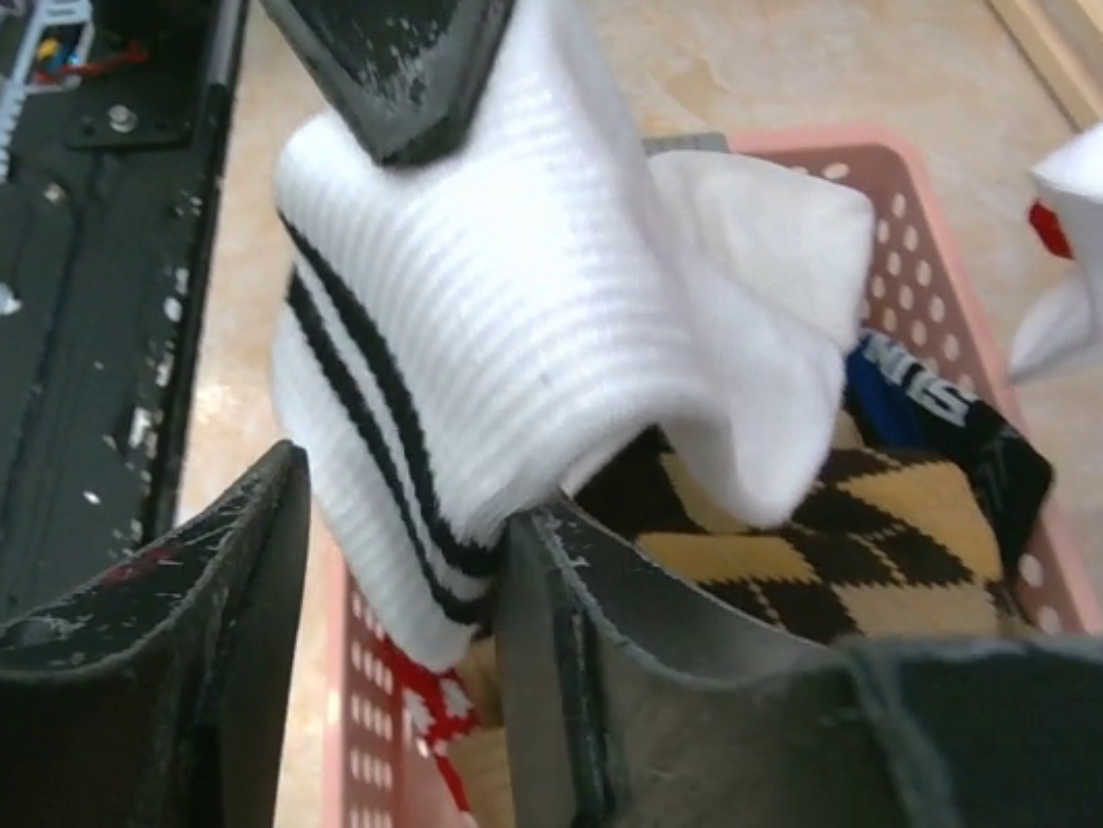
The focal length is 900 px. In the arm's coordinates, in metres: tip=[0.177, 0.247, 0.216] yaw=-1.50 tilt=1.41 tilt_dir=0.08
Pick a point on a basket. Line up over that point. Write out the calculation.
Basket: at (380, 775)
Where the gripper would land: (397, 460)
Offset right in the picture ~ -0.021 m
Offset up in the picture ~ -0.033 m
Picture right, in the arm's axes = (cos(yaw), sin(yaw)) = (cos(-1.50), sin(-1.50)) = (0.071, -0.997)
Picture up, in the arm's axes = (-sin(yaw), cos(yaw)) = (0.997, 0.071)
Move = offset right * picture right + offset up * picture up = -0.021 * (0.071, -0.997) + (-0.033) * (0.997, 0.071) = (-0.034, 0.019) m
Goal = tip + move = (0.177, 0.247) + (-0.034, 0.019) = (0.143, 0.266) m
Length of the move = sqrt((-0.034)**2 + 0.019**2) = 0.039 m
Lined up to begin with (within 0.02 m)? 0.039 >= 0.02, so no
